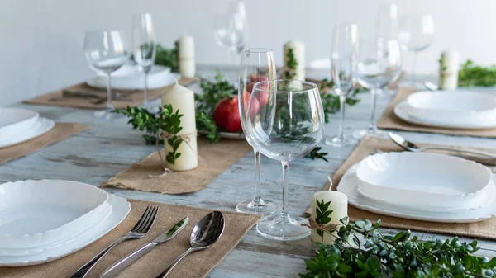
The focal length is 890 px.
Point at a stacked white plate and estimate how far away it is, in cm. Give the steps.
Position in the image: (136, 78)
Edges: (86, 82), (180, 76)
Apparent size = √((180 - 86)² + (82 - 76)²) = 94 px
Physical size ≈ 22.4 cm
Distance from the camera = focal length × physical size / apparent size = 890 × 22.4 / 94 = 212.1 cm
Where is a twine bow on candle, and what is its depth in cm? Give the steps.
Position in the image: (321, 226)
Edges: (302, 223), (337, 228)
Apparent size = √((337 - 302)² + (228 - 223)²) = 35 px
Physical size ≈ 4.7 cm
Distance from the camera = focal length × physical size / apparent size = 890 × 4.7 / 35 = 119.5 cm
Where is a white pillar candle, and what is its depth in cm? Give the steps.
Position in the image: (187, 124)
Edges: (179, 85), (186, 169)
Apparent size = √((186 - 179)² + (169 - 85)²) = 84 px
Physical size ≈ 14.0 cm
Distance from the camera = focal length × physical size / apparent size = 890 × 14.0 / 84 = 148.3 cm
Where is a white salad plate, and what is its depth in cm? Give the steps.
Position in the image: (426, 180)
Edges: (356, 173), (492, 186)
Apparent size = √((492 - 356)² + (186 - 173)²) = 137 px
Physical size ≈ 20.7 cm
Distance from the camera = focal length × physical size / apparent size = 890 × 20.7 / 137 = 134.5 cm
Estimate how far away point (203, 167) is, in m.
1.47
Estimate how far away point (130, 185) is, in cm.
138.2
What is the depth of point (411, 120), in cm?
173.2
